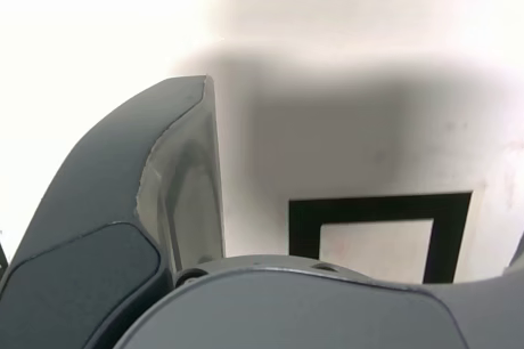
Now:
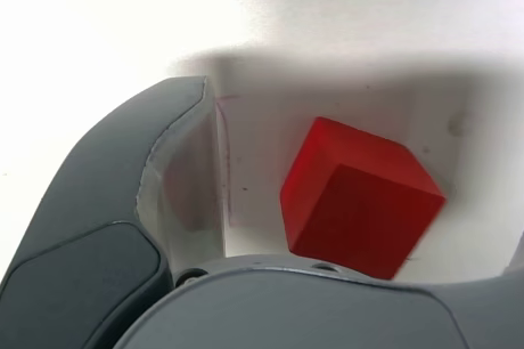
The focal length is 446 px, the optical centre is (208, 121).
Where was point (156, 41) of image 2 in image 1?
out of view
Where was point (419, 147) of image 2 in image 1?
out of view
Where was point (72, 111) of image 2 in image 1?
out of view
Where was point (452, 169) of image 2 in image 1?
out of view
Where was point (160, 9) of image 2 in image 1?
out of view
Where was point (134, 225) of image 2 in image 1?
on the gripper
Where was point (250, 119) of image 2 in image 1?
out of view
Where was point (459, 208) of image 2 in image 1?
out of view
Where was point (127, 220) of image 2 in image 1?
on the gripper
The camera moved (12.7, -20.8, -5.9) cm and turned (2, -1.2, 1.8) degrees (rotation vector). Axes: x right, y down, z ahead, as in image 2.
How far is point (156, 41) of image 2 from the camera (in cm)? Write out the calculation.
In image 1: out of view, so can't triangulate
Depth ≈ 16.9 cm
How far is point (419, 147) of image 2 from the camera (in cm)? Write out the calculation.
In image 1: out of view, so can't triangulate
Depth ≈ 18.1 cm
